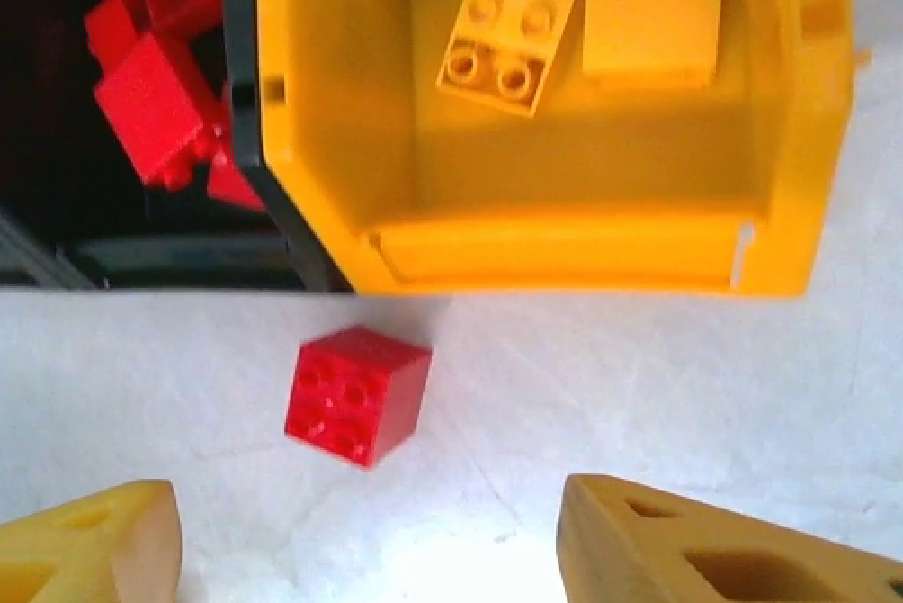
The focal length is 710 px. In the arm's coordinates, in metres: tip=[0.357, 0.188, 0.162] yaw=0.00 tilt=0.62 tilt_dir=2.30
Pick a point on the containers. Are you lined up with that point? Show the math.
Containers: pixel (562, 249)
Going straight down, the gripper lands at: (562, 352)
Error right in the picture ≈ 0.008 m
Error up in the picture ≈ 0.033 m
Picture right, in the arm's axes = (cos(yaw), sin(yaw)) = (cos(0.00), sin(0.00)) = (1.000, 0.000)
Picture up, in the arm's axes = (-sin(yaw), cos(yaw)) = (0.000, 1.000)
Move = error right × picture right + error up × picture up = 0.008 × (1.000, 0.000) + 0.033 × (0.000, 1.000) = (0.008, 0.033) m
New position = tip + move = (0.357, 0.188) + (0.008, 0.033) = (0.365, 0.221) m
Length of the move = √(0.008² + 0.033²) = 0.034 m
Lined up (within 0.02 m)? 0.034 ≥ 0.02, so no
